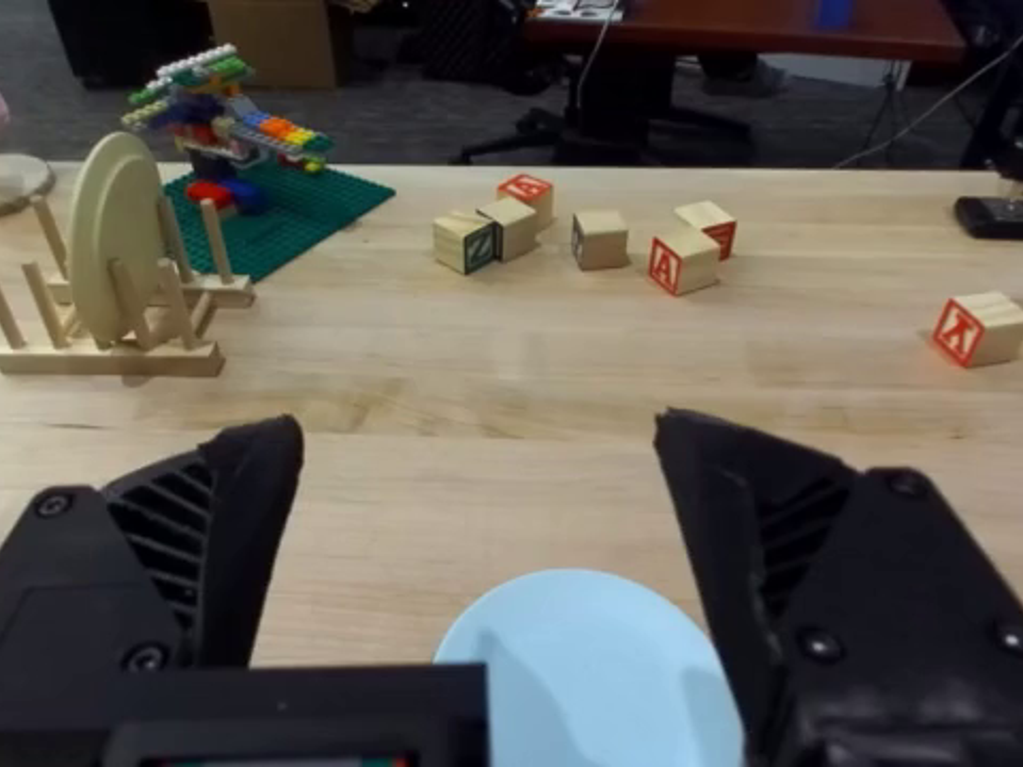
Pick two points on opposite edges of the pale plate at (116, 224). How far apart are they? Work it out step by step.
True size ≈ 10.9 cm
Opposite edges: (117, 133), (117, 339)
Size in pixels = 339 - 133 = 206 px
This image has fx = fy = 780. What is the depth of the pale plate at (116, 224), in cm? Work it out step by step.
Depth = focal length * true size / size in pixels = 780 * 10.9 / 206 = 41.3 cm
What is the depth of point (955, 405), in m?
0.413
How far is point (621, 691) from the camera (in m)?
0.290
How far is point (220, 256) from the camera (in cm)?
47.7
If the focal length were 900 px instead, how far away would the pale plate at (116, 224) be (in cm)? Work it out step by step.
Depth = focal length * true size / size in pixels = 900 * 10.9 / 206 = 47.6 cm
